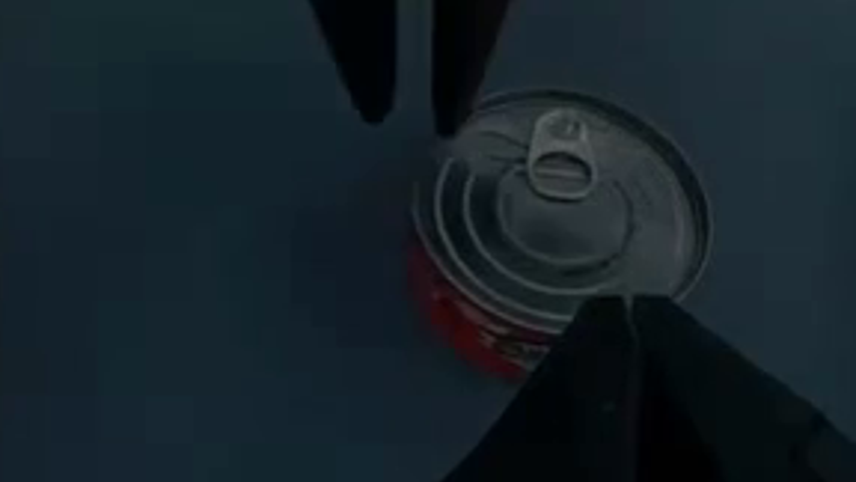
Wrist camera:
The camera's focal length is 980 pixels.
For grasp planning: is the width of the silver lid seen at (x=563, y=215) less than 44 millimeters?
=> nope
Please say which way the silver lid must be moved horizontally for it to be centred in this photo.
=> left
